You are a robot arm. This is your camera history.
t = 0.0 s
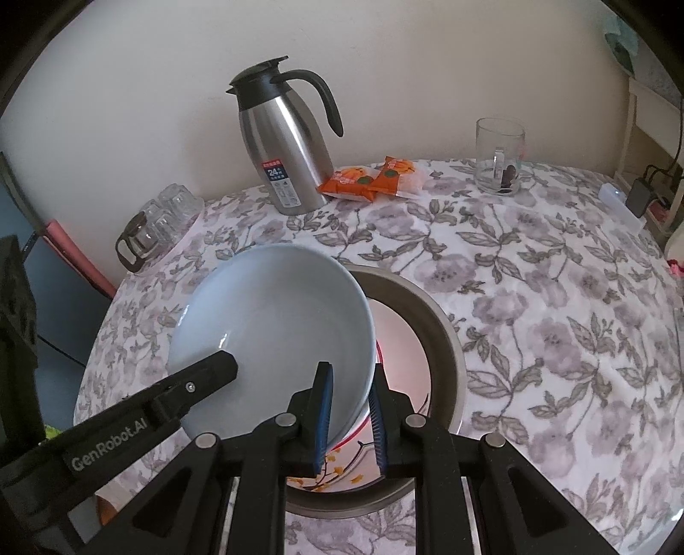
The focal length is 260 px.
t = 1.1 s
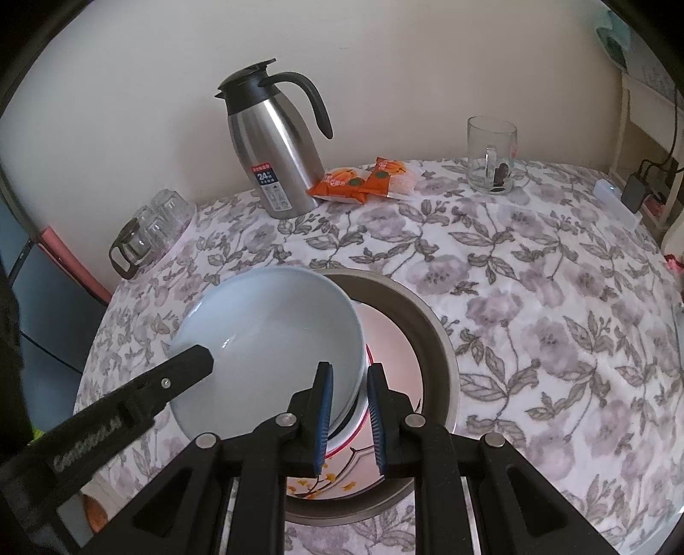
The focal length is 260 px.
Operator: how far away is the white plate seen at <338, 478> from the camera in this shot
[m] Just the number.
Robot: 0.171
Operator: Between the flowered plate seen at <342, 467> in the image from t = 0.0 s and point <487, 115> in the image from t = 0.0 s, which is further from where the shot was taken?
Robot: point <487, 115> in the image from t = 0.0 s
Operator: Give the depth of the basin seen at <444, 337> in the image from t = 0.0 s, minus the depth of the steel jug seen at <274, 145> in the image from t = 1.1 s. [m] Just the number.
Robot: -0.130
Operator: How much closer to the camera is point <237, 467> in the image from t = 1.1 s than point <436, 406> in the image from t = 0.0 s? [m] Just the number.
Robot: 0.116
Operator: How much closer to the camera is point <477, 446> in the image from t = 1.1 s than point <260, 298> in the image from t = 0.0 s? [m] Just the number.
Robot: 0.094
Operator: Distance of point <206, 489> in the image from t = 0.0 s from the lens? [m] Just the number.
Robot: 0.046
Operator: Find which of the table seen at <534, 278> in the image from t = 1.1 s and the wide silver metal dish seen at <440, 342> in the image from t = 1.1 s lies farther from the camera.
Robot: table
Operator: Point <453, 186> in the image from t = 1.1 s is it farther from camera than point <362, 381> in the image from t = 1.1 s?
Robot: Yes.
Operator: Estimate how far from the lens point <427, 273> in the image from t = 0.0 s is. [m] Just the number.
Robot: 0.307
